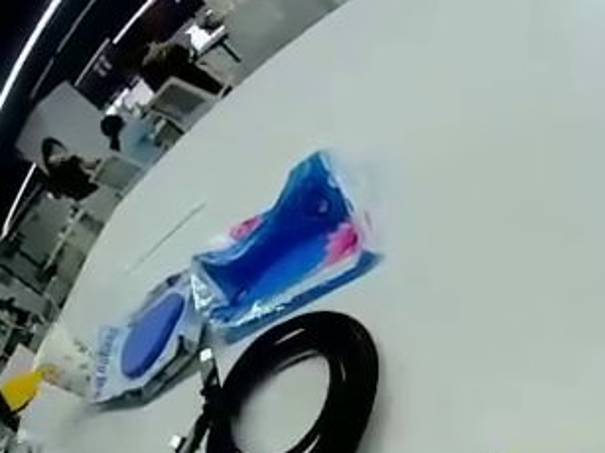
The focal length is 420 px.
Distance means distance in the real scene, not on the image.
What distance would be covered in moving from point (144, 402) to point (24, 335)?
17.636ft

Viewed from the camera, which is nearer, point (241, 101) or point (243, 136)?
point (243, 136)

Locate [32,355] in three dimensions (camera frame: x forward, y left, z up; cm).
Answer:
(199.2, 161.9, -68.2)

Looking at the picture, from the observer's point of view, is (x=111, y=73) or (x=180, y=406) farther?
(x=111, y=73)

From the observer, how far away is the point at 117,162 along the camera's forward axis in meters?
3.053

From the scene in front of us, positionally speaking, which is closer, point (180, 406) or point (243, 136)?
point (180, 406)

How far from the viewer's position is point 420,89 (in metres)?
0.316

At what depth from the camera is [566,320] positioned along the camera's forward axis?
123mm

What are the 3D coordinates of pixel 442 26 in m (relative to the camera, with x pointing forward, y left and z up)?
(0.384, -0.138, 0.214)

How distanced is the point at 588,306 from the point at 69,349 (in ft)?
1.543

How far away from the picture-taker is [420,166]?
24.6 centimetres

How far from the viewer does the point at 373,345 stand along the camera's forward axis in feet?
0.570

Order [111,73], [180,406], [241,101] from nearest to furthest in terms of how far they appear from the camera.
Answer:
[180,406] < [241,101] < [111,73]

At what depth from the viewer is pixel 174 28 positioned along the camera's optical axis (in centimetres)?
314.6

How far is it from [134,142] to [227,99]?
2459mm

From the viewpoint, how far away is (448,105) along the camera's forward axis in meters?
0.273

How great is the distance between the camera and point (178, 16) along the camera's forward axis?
309.8 cm

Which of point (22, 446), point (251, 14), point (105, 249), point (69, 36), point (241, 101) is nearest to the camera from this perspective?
point (22, 446)

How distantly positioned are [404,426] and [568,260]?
3.61 inches

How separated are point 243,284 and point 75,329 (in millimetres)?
599

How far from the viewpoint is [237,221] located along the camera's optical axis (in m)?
0.397

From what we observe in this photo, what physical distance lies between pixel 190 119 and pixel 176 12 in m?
1.065

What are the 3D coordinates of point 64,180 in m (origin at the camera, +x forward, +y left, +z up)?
(3.362, 2.189, 0.485)
